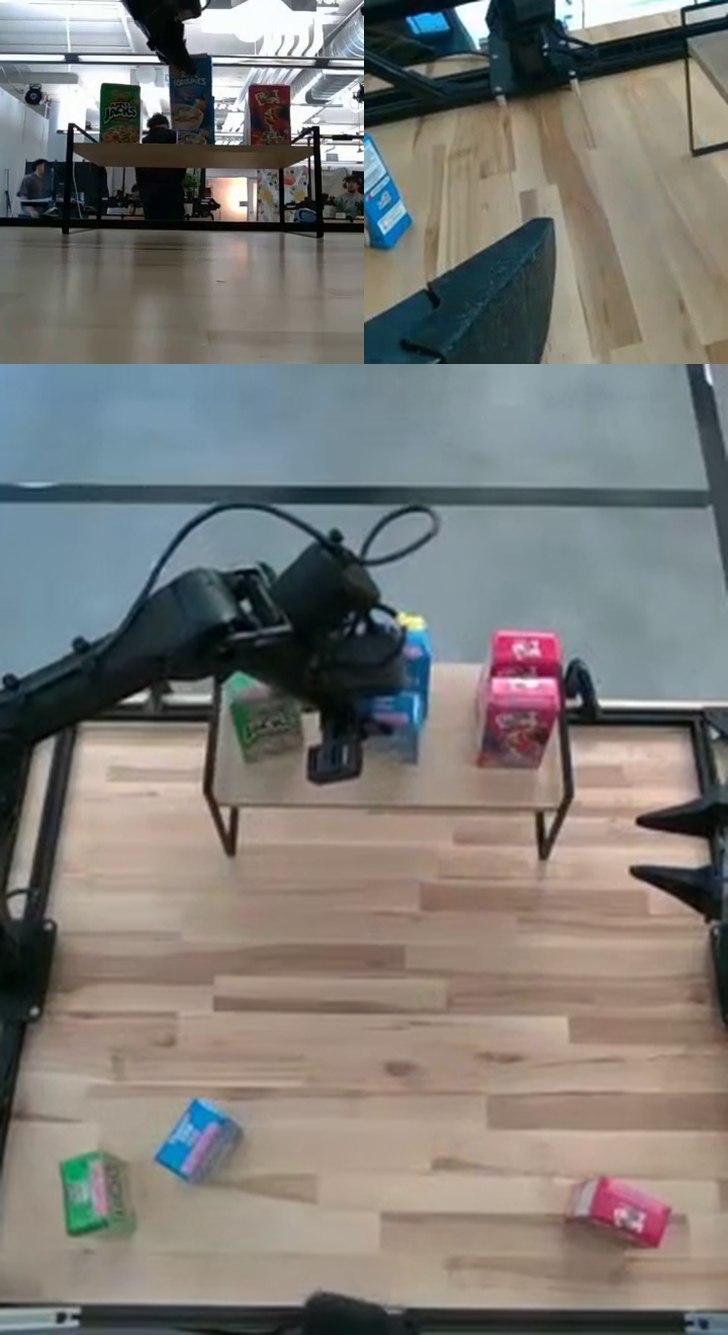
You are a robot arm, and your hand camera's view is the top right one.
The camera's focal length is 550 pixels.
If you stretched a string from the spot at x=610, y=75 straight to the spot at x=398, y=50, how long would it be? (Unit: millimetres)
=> Just about 445 millimetres.
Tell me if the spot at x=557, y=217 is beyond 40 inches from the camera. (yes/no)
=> no
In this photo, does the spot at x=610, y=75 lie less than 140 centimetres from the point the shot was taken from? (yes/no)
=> yes
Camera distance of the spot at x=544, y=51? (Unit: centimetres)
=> 79.7 centimetres or so.
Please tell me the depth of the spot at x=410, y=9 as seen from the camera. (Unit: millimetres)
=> Close to 1101 millimetres.
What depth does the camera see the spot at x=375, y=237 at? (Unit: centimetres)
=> Around 60.1 centimetres.
